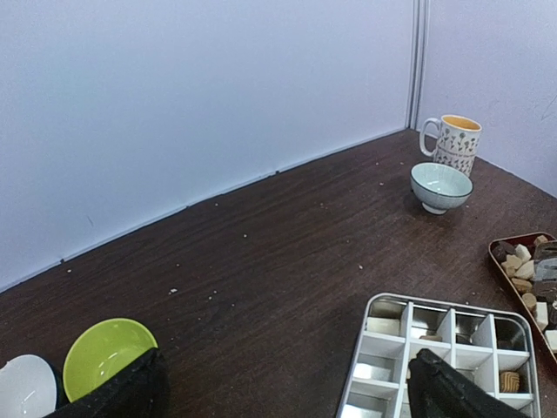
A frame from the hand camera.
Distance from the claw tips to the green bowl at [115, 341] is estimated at 270 mm.
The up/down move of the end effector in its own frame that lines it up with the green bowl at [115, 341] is 148 mm down.
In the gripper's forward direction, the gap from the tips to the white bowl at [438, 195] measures 323 mm.
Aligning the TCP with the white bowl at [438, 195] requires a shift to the right.
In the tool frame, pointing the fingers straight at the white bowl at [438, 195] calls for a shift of 228 mm right and 50 mm down.
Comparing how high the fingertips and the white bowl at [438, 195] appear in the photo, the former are lower.
